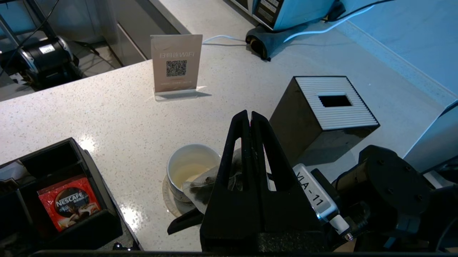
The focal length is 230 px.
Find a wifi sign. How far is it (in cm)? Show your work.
Pixel: (175, 64)
Opposite edges: (153, 68), (198, 67)
Size in pixels = √((198 − 153)² + (68 − 67)²) = 45 px
Physical size ≈ 9.8 cm
Distance = focal length × physical size ÷ size in pixels = 230 × 9.8 ÷ 45 = 50.1 cm
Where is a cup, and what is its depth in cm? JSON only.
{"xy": [193, 167], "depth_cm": 41.9}
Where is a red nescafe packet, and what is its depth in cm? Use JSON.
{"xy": [67, 206], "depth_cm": 33.3}
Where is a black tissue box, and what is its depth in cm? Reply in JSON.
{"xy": [322, 114], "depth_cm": 41.7}
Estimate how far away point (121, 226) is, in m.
0.376
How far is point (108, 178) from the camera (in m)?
0.420
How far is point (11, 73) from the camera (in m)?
1.128
